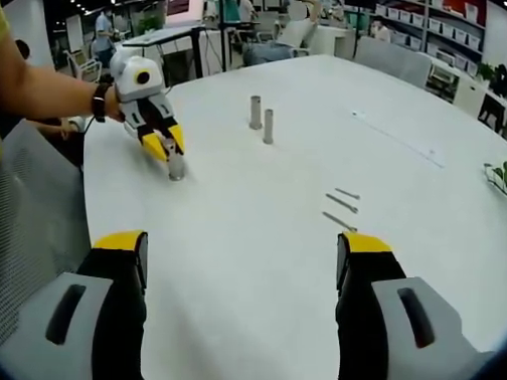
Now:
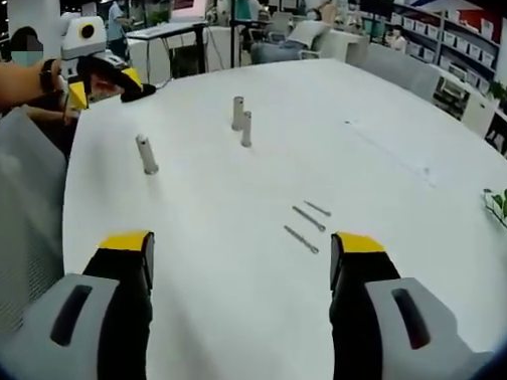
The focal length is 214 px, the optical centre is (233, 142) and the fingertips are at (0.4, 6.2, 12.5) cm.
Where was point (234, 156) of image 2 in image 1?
[258, 154]
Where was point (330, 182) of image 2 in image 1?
[352, 169]
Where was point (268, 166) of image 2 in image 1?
[293, 160]
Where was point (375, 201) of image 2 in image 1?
[393, 182]
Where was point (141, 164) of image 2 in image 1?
[165, 170]
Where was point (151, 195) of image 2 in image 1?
[182, 199]
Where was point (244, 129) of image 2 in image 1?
[265, 126]
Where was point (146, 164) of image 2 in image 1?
[171, 169]
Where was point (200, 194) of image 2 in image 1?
[234, 193]
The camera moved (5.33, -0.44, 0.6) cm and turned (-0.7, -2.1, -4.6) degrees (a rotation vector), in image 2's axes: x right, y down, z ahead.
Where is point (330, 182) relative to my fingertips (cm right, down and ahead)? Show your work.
Match in image 1: (352, 169)
Lens distortion: too large to triangulate
Depth ≈ 29.5 cm
Right of the camera ≈ 14.6 cm
Down from the camera ≈ 6.0 cm
Offset = (right, down, depth) - fingertips = (14.6, 6.0, 29.5) - (0.4, 6.2, 12.5) = (14.2, -0.2, 17.0) cm
Between the fingers? no
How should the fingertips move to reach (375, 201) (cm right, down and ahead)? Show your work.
Match in image 1: (393, 182)
Lens distortion: too large to triangulate
Depth ≈ 25.6 cm
Right of the camera ≈ 21.0 cm
Down from the camera ≈ 8.7 cm
Offset = (right, down, depth) - fingertips = (21.0, 8.7, 25.6) - (0.4, 6.2, 12.5) = (20.6, 2.5, 13.1) cm
Between the fingers? no
